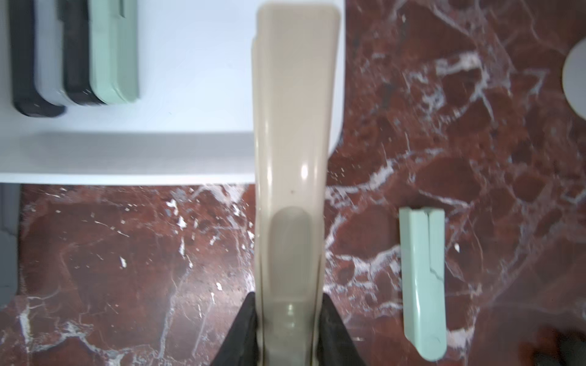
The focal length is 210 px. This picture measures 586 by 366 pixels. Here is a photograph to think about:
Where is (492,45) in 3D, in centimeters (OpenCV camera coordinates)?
(23.5, -14.7, 23.4)

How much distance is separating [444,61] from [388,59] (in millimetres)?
65

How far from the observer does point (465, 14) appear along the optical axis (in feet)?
0.77

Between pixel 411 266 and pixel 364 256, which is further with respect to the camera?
pixel 364 256

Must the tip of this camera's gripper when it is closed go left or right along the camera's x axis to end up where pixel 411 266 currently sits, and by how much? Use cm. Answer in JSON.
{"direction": "right", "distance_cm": 13.0}

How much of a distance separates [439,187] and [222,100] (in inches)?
10.49

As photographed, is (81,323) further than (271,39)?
Yes

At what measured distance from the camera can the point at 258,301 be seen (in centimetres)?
7.9

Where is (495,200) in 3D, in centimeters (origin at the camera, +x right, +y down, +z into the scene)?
(24.0, 1.7, 23.5)

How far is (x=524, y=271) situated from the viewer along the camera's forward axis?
234 mm

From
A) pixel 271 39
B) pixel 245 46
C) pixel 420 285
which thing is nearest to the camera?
pixel 271 39

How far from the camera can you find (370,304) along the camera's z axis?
239 millimetres

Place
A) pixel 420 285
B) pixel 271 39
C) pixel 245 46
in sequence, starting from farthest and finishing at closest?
pixel 245 46, pixel 420 285, pixel 271 39

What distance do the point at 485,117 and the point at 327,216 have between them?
209 mm

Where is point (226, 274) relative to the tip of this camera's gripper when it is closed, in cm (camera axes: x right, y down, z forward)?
(-7.1, 4.8, 14.7)

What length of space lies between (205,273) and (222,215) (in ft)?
0.22

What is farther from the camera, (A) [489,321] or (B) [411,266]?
(A) [489,321]

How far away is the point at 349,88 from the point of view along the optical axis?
23.8cm

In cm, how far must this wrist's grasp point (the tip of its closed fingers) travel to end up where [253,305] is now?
1.9

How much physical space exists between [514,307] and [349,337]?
1.003ft

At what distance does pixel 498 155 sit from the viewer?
0.769 ft

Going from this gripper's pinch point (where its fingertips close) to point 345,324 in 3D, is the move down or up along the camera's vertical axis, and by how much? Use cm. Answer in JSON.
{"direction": "down", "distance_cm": 10.2}

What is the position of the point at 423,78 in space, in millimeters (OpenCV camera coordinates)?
(158, -113, 236)

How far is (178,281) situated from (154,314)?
0.05m

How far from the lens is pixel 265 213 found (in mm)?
75

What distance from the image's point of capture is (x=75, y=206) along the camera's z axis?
246 mm

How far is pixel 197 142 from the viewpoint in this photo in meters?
0.24
